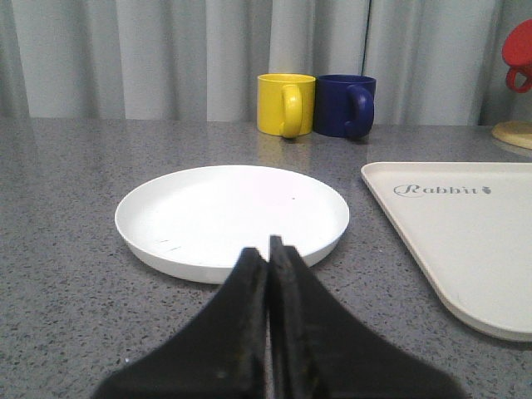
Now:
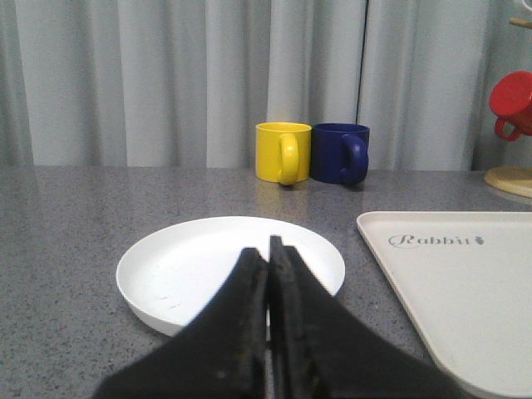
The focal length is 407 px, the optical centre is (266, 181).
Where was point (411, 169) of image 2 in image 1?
[418, 122]
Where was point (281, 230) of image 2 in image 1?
[283, 178]
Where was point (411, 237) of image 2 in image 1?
[417, 187]
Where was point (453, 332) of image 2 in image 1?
[459, 274]
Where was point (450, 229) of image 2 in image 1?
[456, 180]
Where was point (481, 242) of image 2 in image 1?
[488, 191]
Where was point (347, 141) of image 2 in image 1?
[352, 92]
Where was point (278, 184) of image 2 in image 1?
[281, 137]
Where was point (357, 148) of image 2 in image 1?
[363, 99]
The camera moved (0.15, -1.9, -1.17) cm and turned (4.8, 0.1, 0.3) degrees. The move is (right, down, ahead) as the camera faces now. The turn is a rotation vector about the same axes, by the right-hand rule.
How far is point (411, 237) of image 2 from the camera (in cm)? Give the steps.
Match in image 1: (417, 187)
Lens distortion: small
Without the rotation = (417, 187) rotated by (-4.8, -0.1, -0.3) degrees = (417, 220)
Shift in y = 220 - 237 = -17 px
Pixels from centre = 220 - 181 = 39 px
Depth = (focal length * move down - pixels from centre * move ahead) / shift = (407 * (-1.9) - 39 * (-1.17)) / (-17) = (-773.3 - (-45.63)) / (-17) = -727.67 / (-17) = 42.8 cm
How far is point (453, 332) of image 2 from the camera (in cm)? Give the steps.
Match in image 1: (459, 274)
Lens distortion: small
Without the rotation = (459, 274) rotated by (-4.8, -0.1, -0.3) degrees = (463, 310)
Shift in y = 310 - 332 = -22 px
Pixels from centre = 310 - 181 = 129 px
Depth = (focal length * move down - pixels from centre * move ahead) / shift = (407 * (-1.9) - 129 * (-1.17)) / (-22) = (-773.3 - (-150.93)) / (-22) = -622.37 / (-22) = 28.3 cm
